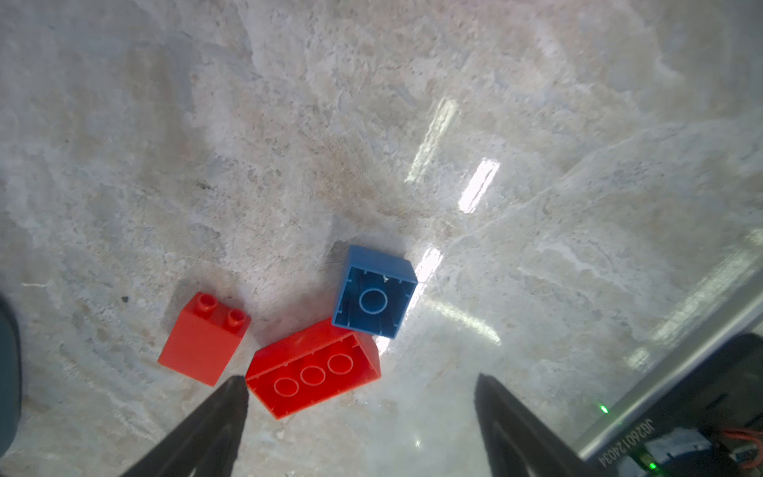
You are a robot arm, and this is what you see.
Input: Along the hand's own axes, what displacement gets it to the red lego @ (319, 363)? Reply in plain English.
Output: Measured from the fingertips in the gripper's frame, the red lego @ (319, 363) lies 2.0cm left, 2.8cm down and 3.4cm forward.
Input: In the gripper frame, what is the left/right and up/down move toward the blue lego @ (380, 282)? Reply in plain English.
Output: The planar move that aligns the end effector with the blue lego @ (380, 282) is 1.0cm right and 1.5cm up.
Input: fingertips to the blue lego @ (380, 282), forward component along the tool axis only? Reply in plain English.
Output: The axial distance from the jaws to the blue lego @ (380, 282) is 4.0cm.
